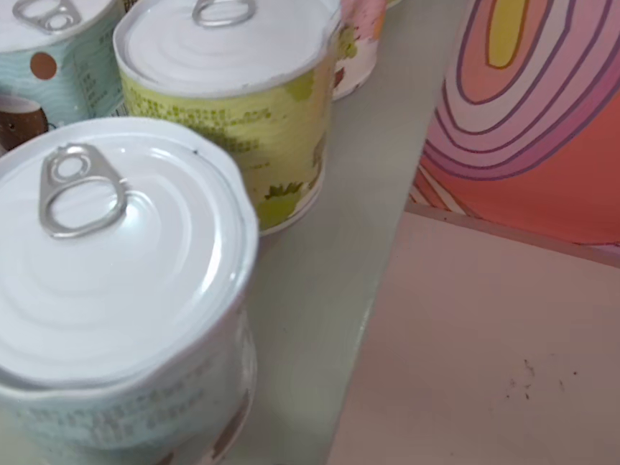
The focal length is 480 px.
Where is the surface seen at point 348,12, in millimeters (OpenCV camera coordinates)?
(13, -85, 212)

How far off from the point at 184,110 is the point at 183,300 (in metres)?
0.07

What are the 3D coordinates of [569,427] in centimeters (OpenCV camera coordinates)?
(21.8, 16.5, 53.9)

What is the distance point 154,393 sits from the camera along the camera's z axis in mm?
88

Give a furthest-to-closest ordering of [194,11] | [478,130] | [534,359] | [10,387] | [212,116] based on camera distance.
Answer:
[478,130], [534,359], [194,11], [212,116], [10,387]

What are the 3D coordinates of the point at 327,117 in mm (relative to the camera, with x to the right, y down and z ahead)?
(4, -37, 176)

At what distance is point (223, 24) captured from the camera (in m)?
0.16

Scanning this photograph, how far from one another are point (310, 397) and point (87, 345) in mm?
78

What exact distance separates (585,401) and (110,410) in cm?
55.9

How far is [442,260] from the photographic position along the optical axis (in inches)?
25.51

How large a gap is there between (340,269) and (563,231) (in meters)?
0.59

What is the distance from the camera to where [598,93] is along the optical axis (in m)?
0.59

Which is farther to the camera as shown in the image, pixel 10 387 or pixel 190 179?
pixel 190 179

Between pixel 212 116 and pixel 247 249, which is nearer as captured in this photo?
pixel 247 249

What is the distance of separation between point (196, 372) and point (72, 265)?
35 millimetres

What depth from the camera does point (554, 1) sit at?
53.9 centimetres

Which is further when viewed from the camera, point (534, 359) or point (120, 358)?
point (534, 359)

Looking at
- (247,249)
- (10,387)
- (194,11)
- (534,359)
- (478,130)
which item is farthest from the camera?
(478,130)

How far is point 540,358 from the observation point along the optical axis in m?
0.58

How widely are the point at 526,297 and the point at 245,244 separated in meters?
0.57

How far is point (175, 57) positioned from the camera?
149 mm

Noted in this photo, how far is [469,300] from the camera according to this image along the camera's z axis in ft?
2.02

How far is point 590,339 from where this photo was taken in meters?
0.60
